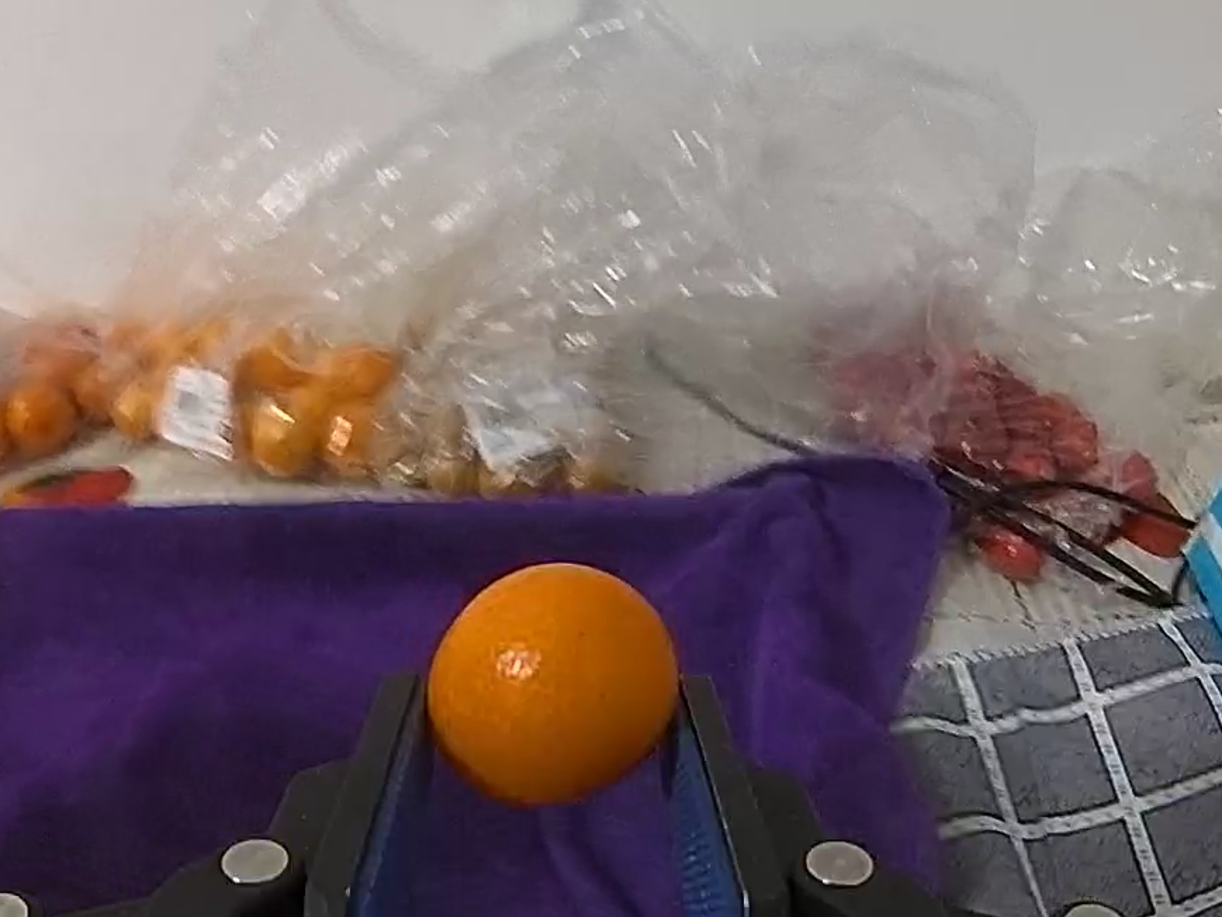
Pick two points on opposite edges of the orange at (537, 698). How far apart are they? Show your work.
Real span ≈ 3.2 cm
Edges: (463, 773), (640, 596)
Span in the image = √((640 - 463)² + (773 - 596)²) = 250 px
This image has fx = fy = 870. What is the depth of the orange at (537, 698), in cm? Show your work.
Depth = focal length × real span / span in the image = 870 × 3.2 / 250 = 11.1 cm
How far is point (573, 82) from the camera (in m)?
0.342
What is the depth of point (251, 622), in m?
0.303
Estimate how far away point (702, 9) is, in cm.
34.9
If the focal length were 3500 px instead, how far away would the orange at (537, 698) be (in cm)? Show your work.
Depth = focal length × real span / span in the image = 3500 × 3.2 / 250 = 44.8 cm
